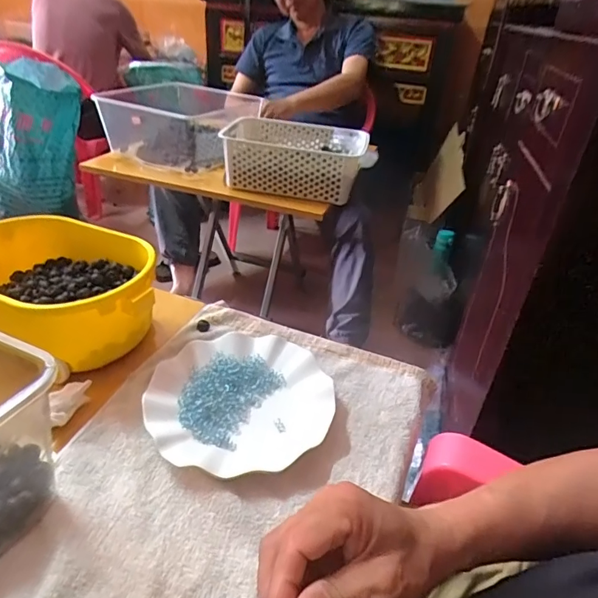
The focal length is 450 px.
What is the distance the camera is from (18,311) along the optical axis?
16.57 inches

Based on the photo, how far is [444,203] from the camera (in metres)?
1.889

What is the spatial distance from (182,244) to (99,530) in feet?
3.533

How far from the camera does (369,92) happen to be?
151.6 cm

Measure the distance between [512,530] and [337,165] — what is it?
29.42 inches

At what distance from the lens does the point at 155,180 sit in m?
1.028

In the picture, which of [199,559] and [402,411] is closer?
[199,559]

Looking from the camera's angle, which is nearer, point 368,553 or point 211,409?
point 368,553

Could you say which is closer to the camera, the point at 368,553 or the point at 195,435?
the point at 368,553

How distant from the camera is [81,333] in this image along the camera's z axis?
44.9 cm

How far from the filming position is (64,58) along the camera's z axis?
1.730 meters

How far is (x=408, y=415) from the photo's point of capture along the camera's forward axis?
0.477 m

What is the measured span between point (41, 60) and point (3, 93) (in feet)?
0.924

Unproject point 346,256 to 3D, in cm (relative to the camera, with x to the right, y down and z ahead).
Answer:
(13.2, -11.8, 127.3)

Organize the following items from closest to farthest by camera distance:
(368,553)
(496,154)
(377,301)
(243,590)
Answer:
1. (368,553)
2. (243,590)
3. (496,154)
4. (377,301)

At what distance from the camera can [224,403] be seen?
1.498ft

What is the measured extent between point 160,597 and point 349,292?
109.0 cm

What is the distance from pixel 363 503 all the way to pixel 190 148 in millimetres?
943

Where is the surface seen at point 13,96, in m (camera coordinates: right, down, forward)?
(-0.839, -0.593, 1.332)

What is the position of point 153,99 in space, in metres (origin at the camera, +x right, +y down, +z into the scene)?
(-0.404, -0.553, 1.262)

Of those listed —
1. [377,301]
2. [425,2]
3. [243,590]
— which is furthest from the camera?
[425,2]

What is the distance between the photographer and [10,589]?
1.039 feet

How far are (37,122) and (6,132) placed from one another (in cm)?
10.5
